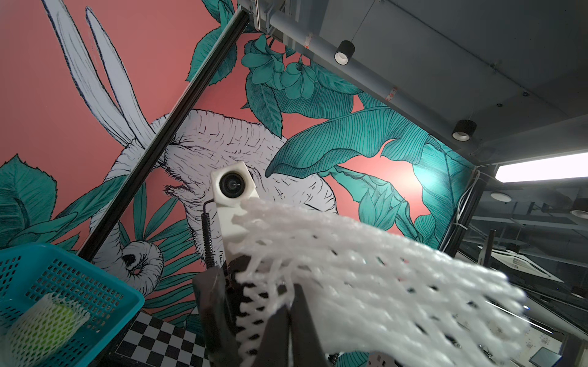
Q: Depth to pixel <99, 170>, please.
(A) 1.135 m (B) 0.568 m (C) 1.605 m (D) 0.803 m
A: (B) 0.568 m
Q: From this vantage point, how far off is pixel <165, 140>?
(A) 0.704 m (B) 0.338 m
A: (A) 0.704 m
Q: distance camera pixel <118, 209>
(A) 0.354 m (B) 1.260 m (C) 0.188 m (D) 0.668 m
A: (D) 0.668 m
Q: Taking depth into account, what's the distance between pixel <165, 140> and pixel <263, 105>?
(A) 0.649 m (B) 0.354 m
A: (B) 0.354 m
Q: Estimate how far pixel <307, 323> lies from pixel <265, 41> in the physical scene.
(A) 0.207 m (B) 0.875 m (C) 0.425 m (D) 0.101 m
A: (B) 0.875 m
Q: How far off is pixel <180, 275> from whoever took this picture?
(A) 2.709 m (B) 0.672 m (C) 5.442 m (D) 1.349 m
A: (B) 0.672 m
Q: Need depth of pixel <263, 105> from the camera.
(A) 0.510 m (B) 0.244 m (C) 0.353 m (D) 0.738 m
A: (D) 0.738 m
